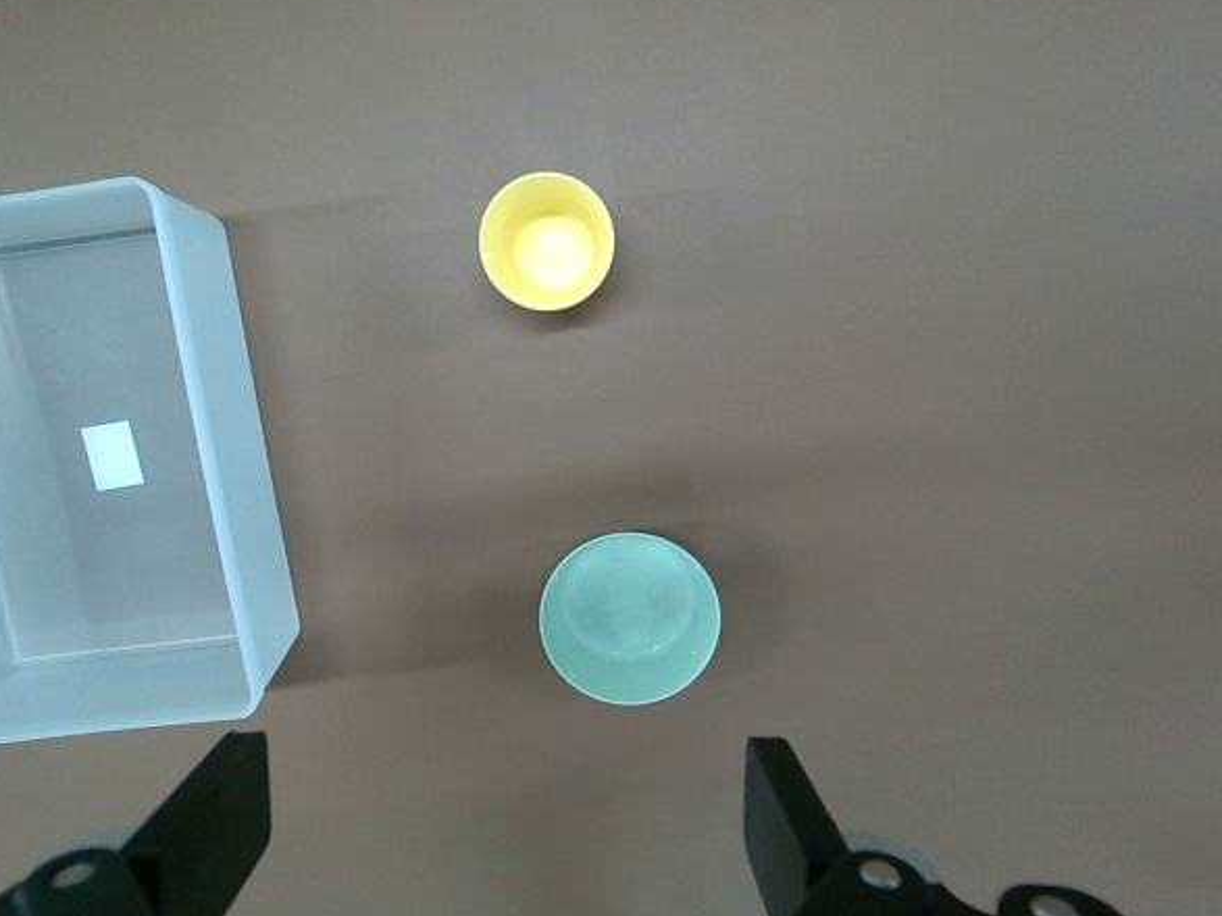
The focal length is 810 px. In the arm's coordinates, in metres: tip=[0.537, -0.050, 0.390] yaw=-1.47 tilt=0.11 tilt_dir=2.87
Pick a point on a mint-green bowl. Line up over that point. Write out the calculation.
Mint-green bowl: at (631, 613)
Spot straight below the gripper: (571, 423)
Gap right in the image ~ 0.041 m
Gap up in the image ~ -0.138 m
Image right, in the arm's axes = (cos(yaw), sin(yaw)) = (cos(-1.47), sin(-1.47)) = (0.101, -0.995)
Image up, in the arm's axes = (-sin(yaw), cos(yaw)) = (0.995, 0.101)
Move = gap right * image right + gap up * image up = 0.041 * (0.101, -0.995) + (-0.138) * (0.995, 0.101) = (-0.133, -0.055) m
New position = tip + move = (0.537, -0.050) + (-0.133, -0.055) = (0.404, -0.105) m
Length of the move = sqrt((-0.133)**2 + (-0.055)**2) = 0.144 m
Lined up to begin with (within 0.02 m)? 0.144 >= 0.02, so no
